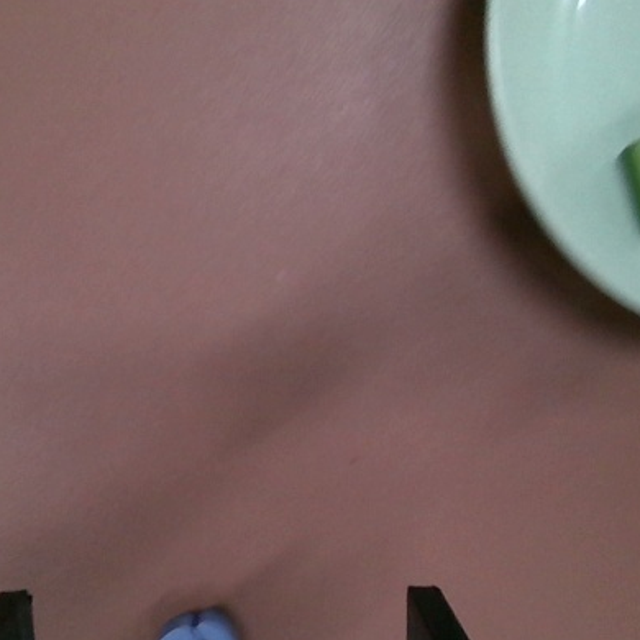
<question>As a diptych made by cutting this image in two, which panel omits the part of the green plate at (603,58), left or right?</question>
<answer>left</answer>
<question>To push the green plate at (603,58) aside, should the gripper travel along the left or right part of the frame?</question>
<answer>right</answer>
